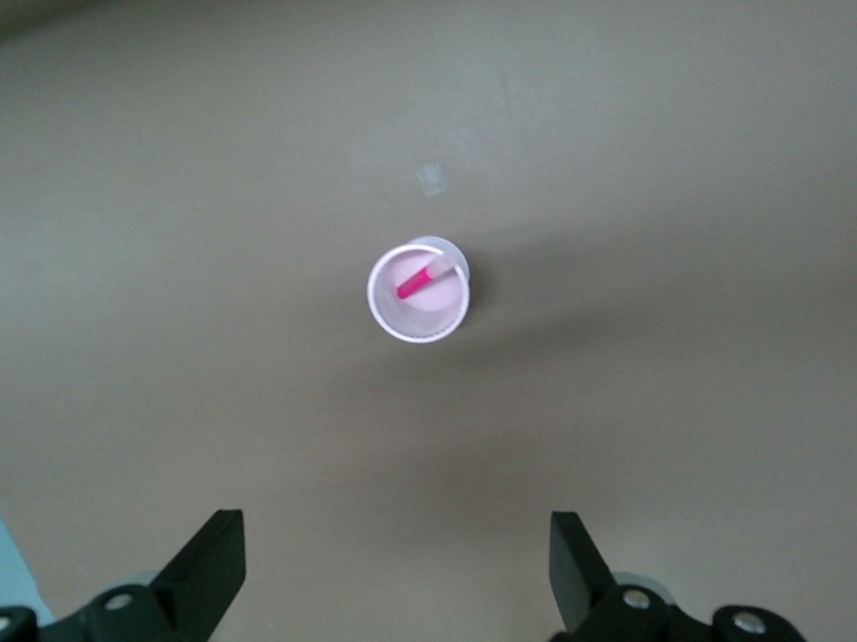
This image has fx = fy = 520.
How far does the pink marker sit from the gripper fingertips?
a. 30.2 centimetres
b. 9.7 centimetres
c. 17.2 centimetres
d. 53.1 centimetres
a.
